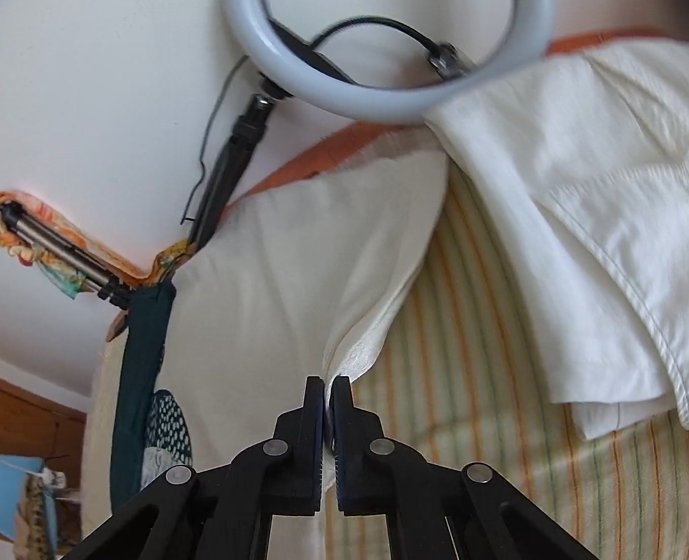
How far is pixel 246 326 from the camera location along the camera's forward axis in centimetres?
21.3

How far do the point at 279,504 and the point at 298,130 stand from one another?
315 mm

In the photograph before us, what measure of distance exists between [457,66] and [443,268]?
7.43 inches

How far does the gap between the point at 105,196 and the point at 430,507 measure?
1.495 feet

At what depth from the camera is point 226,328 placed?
22.8cm

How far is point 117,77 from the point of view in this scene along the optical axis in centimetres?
20.2

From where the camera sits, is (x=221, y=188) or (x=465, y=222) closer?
(x=465, y=222)

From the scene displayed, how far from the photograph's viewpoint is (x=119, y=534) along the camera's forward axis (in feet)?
0.12

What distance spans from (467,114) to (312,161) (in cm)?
18.7

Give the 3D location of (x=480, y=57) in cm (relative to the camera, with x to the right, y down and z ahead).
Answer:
(12.1, -19.7, 20.3)

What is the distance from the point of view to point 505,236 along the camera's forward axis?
0.327 feet

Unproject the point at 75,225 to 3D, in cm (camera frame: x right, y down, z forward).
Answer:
(-38.8, -8.9, 32.6)

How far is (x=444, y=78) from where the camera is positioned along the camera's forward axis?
212mm

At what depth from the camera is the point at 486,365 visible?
0.390ft

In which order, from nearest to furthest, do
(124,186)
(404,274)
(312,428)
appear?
1. (312,428)
2. (404,274)
3. (124,186)

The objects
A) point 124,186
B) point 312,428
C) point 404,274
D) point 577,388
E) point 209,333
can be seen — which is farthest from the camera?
point 124,186

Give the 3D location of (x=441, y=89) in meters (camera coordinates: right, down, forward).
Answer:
(0.074, -0.142, 0.194)

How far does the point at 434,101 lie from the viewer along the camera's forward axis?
19.8cm

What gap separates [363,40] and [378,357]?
253 millimetres

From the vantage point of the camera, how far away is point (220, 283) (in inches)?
10.28

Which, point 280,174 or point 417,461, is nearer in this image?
point 417,461

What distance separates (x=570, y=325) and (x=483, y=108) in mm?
121

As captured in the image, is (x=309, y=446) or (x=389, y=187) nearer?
(x=309, y=446)
